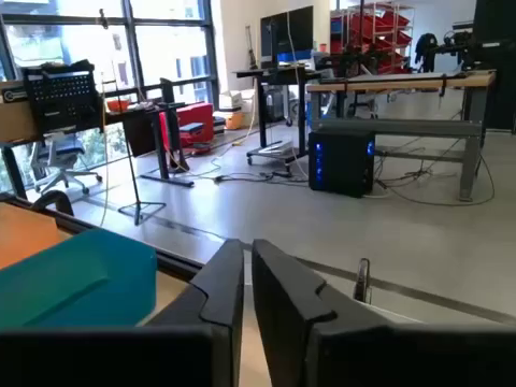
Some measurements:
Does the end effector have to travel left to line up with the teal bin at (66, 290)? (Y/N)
Y.

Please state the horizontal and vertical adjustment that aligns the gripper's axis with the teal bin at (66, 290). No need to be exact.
0.19 meters left and 0.20 meters down.

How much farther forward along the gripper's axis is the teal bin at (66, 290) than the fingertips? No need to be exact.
0.25 meters.

